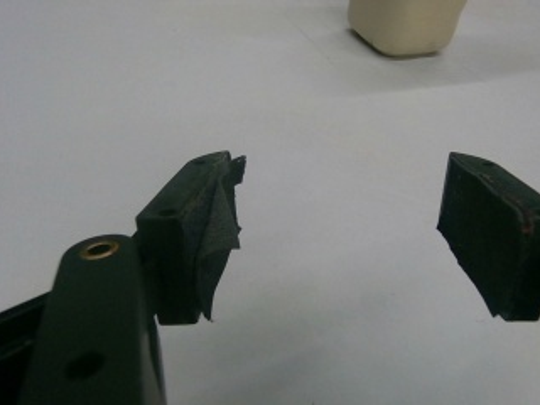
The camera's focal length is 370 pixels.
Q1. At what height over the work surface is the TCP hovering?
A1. 61 millimetres

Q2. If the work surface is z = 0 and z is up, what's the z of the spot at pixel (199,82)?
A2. 0 millimetres

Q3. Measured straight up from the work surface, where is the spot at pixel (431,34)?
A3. 22 millimetres

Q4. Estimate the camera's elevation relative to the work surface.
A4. 134 millimetres

